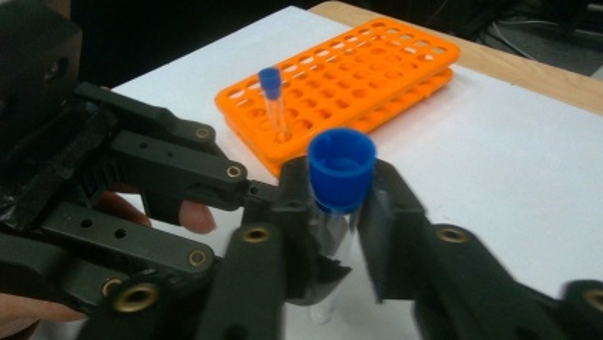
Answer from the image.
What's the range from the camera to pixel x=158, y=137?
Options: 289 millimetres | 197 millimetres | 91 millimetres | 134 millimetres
134 millimetres
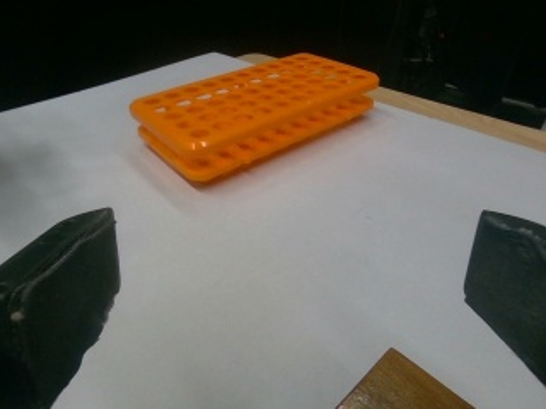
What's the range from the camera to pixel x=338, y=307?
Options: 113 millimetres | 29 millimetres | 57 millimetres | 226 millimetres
226 millimetres
